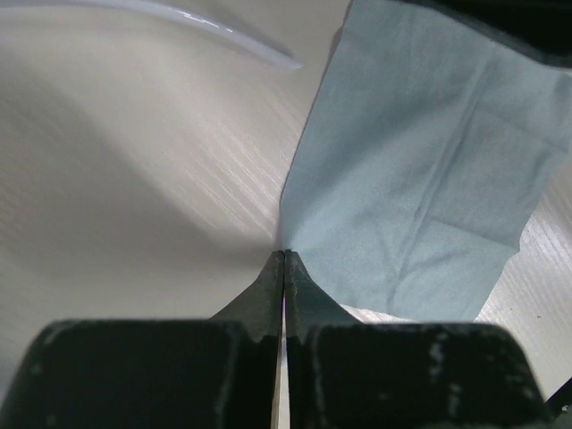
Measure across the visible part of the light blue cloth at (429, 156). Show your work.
Actual size ~ 13.2 cm
Edges: (371, 308), (477, 32)
Apparent size = sqrt((477 - 371)**2 + (308 - 32)**2) = 296 px
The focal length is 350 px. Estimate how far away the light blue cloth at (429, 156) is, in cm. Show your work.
Distance from the camera = focal length * actual size / apparent size = 350 * 13.2 / 296 = 15.6 cm
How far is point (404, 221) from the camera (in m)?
0.163
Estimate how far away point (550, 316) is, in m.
0.211
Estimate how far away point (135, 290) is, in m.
0.141
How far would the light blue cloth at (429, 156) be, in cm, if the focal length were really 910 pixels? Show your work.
Distance from the camera = focal length * actual size / apparent size = 910 * 13.2 / 296 = 40.6 cm
